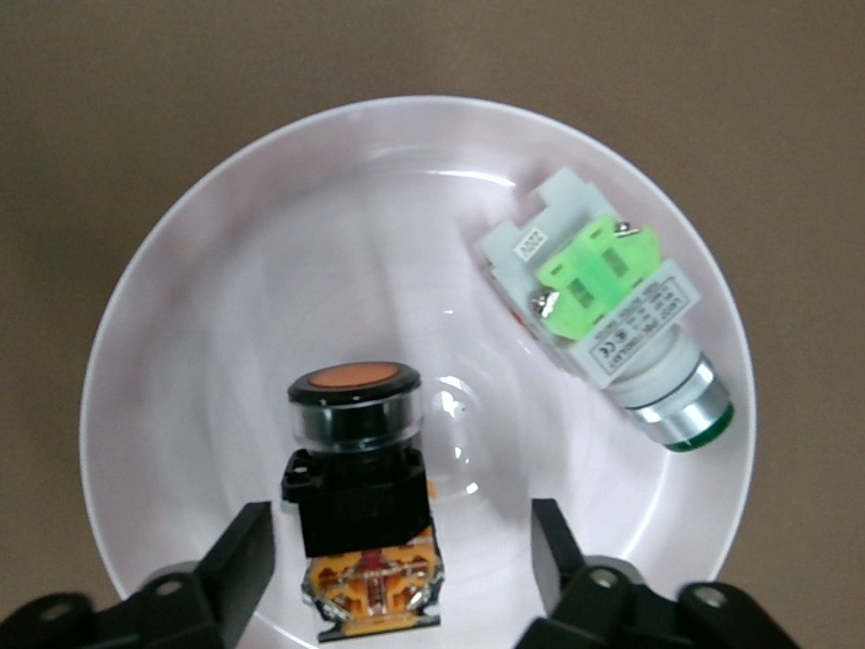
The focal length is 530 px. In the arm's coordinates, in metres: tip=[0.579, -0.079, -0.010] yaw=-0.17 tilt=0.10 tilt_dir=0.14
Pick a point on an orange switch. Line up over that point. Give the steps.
Orange switch: at (356, 487)
Where the gripper would land: (401, 517)
Offset right in the image ≈ -0.012 m
Offset up in the image ≈ 0.022 m
Image right, in the arm's axes = (cos(yaw), sin(yaw)) = (cos(-0.17), sin(-0.17)) = (0.986, -0.169)
Image up, in the arm's axes = (-sin(yaw), cos(yaw)) = (0.169, 0.986)
Move = offset right × image right + offset up × image up = -0.012 × (0.986, -0.169) + 0.022 × (0.169, 0.986) = (-0.008, 0.024) m
Goal = tip + move = (0.579, -0.079) + (-0.008, 0.024) = (0.571, -0.055) m
Length of the move = √((-0.008)² + 0.024²) = 0.025 m
Lined up to begin with (within 0.02 m)? 0.025 ≥ 0.02, so no
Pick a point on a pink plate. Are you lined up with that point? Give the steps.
Pink plate: at (258, 299)
Where the gripper would land: (401, 517)
Offset right in the image ≈ -0.039 m
Offset up in the image ≈ 0.068 m
Image right, in the arm's axes = (cos(yaw), sin(yaw)) = (cos(-0.17), sin(-0.17)) = (0.986, -0.169)
Image up, in the arm's axes = (-sin(yaw), cos(yaw)) = (0.169, 0.986)
Move = offset right × image right + offset up × image up = -0.039 × (0.986, -0.169) + 0.068 × (0.169, 0.986) = (-0.027, 0.074) m
Goal = tip + move = (0.579, -0.079) + (-0.027, 0.074) = (0.552, -0.005) m
Length of the move = √((-0.027)² + 0.074²) = 0.079 m
Lined up (within 0.02 m)? 0.079 ≥ 0.02, so no
